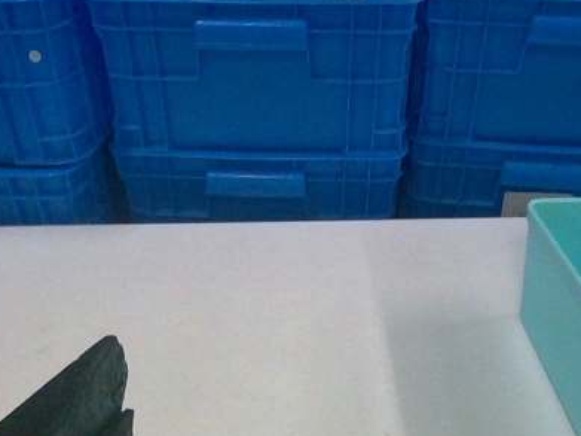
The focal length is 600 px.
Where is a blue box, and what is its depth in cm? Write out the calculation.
Location: (299, 70)
Endpoints: (104, 48), (409, 48)
Apparent span = 409 - 104 = 305 px
Actual span: about 28.6 cm
Depth = focal length * actual span / apparent span = 600 * 28.6 / 305 = 56.3 cm
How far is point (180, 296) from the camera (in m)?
0.497
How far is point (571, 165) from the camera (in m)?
0.645
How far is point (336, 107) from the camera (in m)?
0.593
